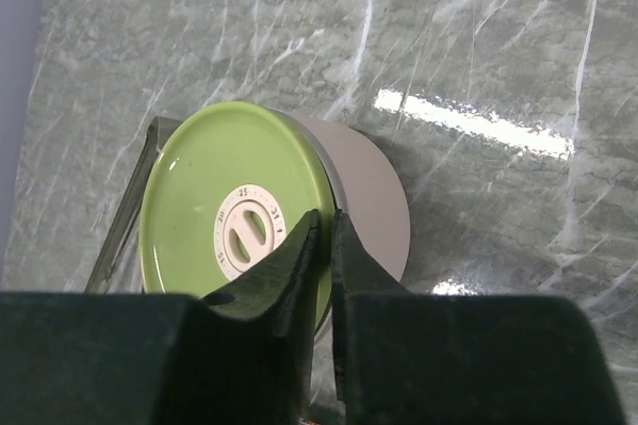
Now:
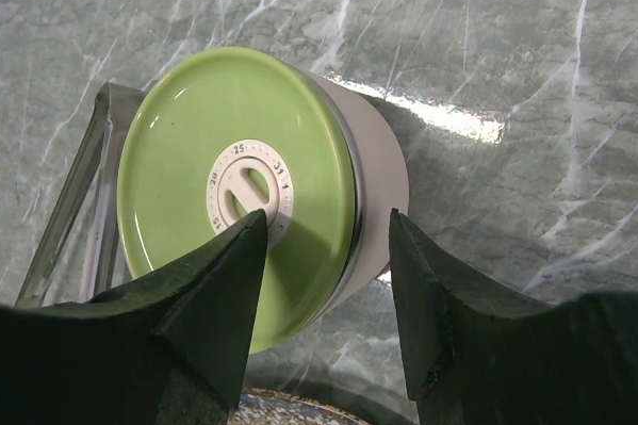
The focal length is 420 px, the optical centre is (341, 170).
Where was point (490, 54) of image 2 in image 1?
[492, 104]
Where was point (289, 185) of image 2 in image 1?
[282, 230]
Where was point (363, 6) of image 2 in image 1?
[377, 53]
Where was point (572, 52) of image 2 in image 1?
[571, 105]
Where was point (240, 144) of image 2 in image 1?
[244, 188]
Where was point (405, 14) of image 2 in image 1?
[414, 62]
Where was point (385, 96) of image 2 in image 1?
[394, 138]
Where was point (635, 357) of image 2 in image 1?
on the gripper
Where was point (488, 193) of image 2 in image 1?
[486, 239]
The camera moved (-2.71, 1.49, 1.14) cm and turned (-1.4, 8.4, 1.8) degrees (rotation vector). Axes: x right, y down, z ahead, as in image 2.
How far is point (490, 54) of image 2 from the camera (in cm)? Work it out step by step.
Match in image 1: (492, 104)
Lens distortion: small
Without the rotation = (492, 104) rotated by (1.4, -8.4, -1.8) degrees = (424, 93)
Disparity in x = 424 - 490 = -66 px
Pixels from centre = 424 - 341 = 83 px
Depth = (focal length × move right - pixels from centre × move ahead) / disparity = (420 × (-2.71) - 83 × 1.14) / (-66) = (-1138.2 - 94.62) / (-66) = -1232.82 / (-66) = 18.7 cm
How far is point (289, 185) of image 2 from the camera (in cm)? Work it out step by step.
Match in image 1: (282, 230)
Lens distortion: small
Without the rotation = (282, 230) rotated by (1.4, -8.4, -1.8) degrees = (220, 224)
Disparity in x = 220 - 289 = -69 px
Pixels from centre = 220 - 341 = -121 px
Depth = (focal length × move right - pixels from centre × move ahead) / disparity = (420 × (-2.71) - (-121) × 1.14) / (-69) = (-1138.2 - (-137.94)) / (-69) = -1000.26 / (-69) = 14.5 cm
